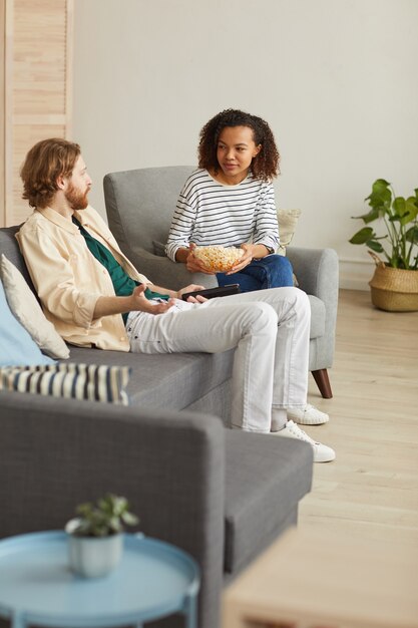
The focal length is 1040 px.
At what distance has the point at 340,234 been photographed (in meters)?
6.81

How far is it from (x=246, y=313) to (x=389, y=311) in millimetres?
3229

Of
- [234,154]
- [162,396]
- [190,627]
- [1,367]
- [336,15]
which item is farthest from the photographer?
[336,15]

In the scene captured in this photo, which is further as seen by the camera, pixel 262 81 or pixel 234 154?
pixel 262 81

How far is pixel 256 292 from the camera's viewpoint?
3578 mm

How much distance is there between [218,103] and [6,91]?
59.6 inches

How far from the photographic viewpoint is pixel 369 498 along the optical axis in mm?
3197

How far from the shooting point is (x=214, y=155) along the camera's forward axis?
3965 mm

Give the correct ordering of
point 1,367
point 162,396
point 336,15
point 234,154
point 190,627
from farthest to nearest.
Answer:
point 336,15 > point 234,154 > point 162,396 > point 1,367 > point 190,627

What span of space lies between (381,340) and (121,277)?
2368 mm

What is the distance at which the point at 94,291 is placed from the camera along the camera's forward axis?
10.6 ft

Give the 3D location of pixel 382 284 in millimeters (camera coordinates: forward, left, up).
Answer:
(6223, -1038, 177)

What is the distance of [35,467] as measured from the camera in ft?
6.60

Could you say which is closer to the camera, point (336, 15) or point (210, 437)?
point (210, 437)

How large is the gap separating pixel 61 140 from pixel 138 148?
3888 millimetres

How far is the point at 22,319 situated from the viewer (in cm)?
285

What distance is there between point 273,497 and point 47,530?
0.47 m

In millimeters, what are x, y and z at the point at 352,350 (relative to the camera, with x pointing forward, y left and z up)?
(5203, -717, -183)

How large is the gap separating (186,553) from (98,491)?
0.68 ft

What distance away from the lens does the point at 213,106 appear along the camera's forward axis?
691cm

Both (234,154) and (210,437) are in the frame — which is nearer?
(210,437)

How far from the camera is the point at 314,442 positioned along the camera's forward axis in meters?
3.50

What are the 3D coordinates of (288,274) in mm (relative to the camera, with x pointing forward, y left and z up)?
(3895, -297, 148)
